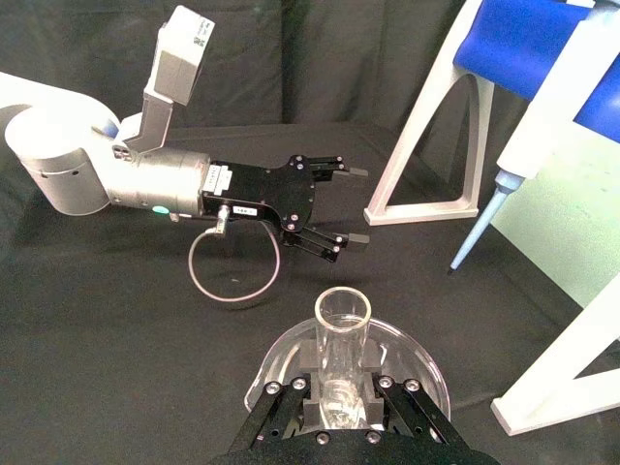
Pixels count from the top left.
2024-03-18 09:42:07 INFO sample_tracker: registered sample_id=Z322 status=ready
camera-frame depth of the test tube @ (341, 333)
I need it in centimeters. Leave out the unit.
12.9
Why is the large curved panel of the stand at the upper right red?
The curved panel is blue, not red.
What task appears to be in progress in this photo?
A robotic gripper appears to be grasping a clear glass vessel in order to pick it up or set it down.
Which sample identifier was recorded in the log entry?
The recorded sample identifier is Z322.
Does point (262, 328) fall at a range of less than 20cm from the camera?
No
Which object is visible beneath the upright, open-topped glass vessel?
A round, transparent dish
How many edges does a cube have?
Twelve edges
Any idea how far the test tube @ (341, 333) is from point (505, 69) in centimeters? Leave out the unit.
31.6
